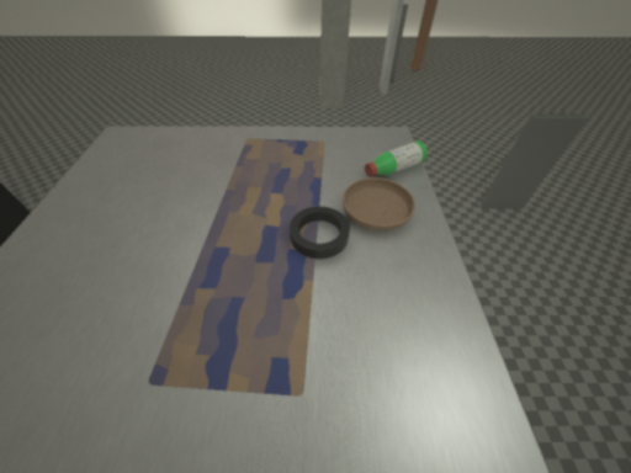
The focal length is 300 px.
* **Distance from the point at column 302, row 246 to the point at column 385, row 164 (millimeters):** 275
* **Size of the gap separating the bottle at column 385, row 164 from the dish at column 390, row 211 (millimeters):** 10
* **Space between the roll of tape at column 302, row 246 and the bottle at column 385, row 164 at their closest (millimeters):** 137
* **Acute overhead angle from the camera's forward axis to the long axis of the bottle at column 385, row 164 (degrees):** 60
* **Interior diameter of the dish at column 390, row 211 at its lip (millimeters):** 133
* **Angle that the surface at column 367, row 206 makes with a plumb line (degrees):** 90
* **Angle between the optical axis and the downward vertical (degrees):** 41
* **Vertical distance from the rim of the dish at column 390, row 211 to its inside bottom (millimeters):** 18
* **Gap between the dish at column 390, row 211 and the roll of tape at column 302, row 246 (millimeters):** 13
